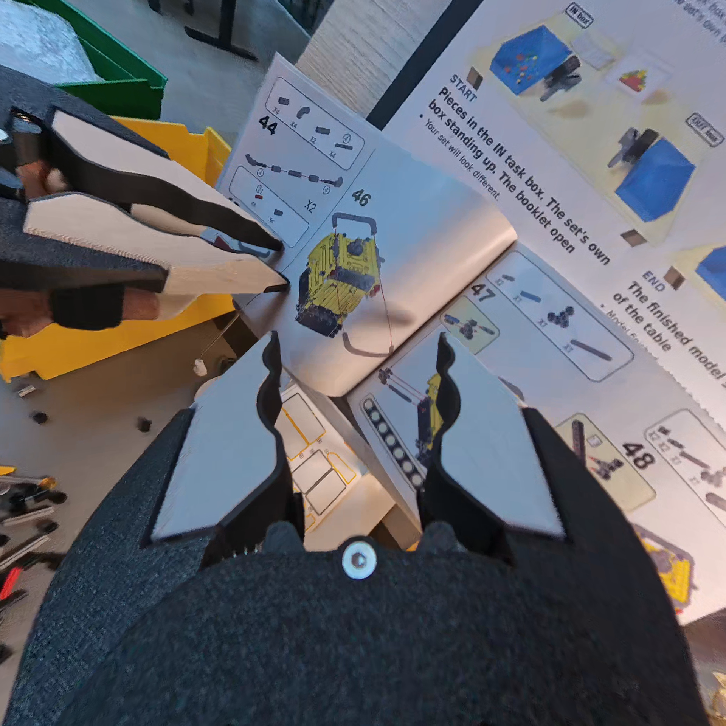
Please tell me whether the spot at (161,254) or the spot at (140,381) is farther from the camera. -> spot at (140,381)
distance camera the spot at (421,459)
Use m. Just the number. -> 0.160
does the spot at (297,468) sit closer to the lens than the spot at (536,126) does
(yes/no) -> No
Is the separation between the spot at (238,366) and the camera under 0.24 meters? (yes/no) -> Yes
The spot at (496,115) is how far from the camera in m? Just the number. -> 0.147
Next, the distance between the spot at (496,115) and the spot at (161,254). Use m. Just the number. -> 0.166
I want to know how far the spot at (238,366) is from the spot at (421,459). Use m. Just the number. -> 0.104
